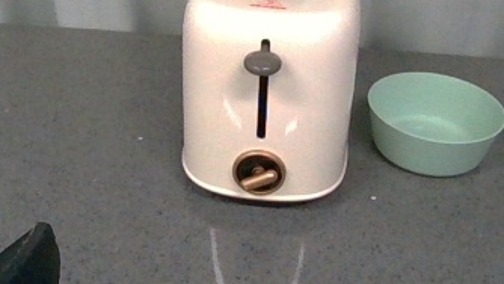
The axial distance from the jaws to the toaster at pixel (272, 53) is 279 mm.
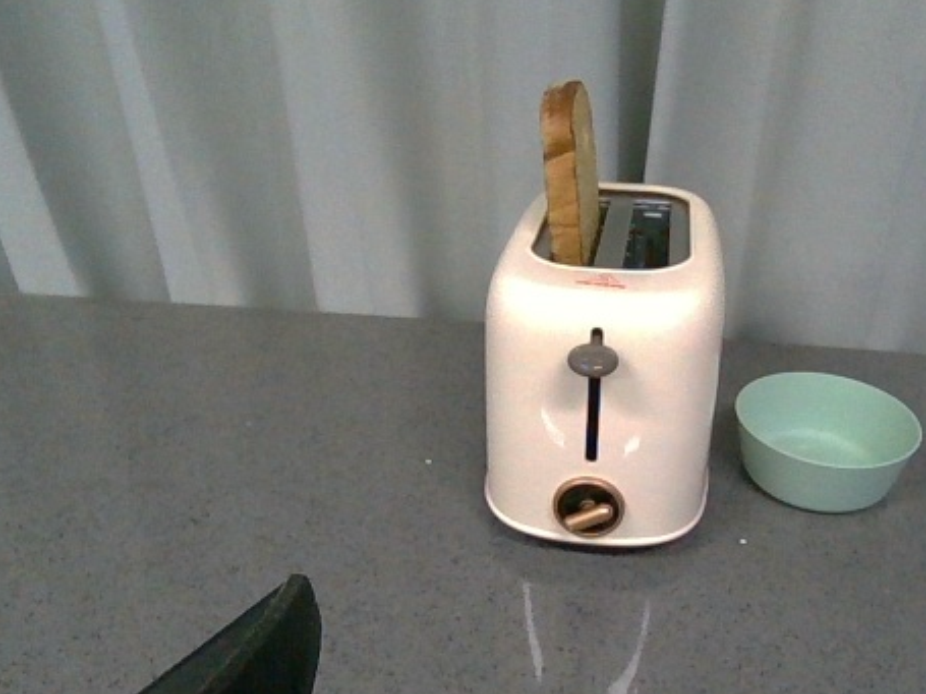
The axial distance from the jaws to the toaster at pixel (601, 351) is 276 mm.
